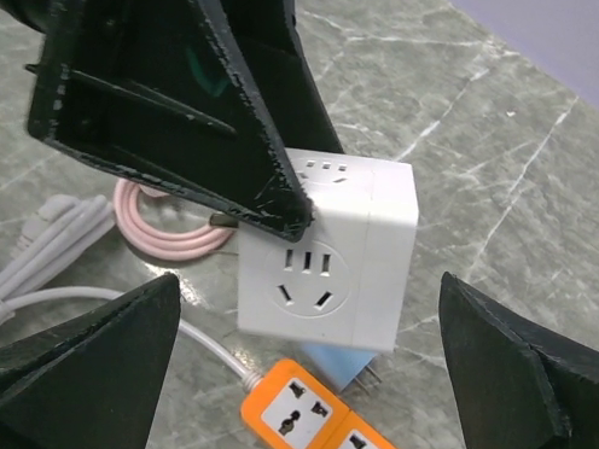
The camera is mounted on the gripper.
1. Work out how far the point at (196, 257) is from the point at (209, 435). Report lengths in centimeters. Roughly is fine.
13 cm
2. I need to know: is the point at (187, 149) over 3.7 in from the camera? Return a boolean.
true
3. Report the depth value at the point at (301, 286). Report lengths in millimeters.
161 mm
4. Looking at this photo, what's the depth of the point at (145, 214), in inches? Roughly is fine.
16 in
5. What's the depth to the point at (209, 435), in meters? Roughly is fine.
0.31 m
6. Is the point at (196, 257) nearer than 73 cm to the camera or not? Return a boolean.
true
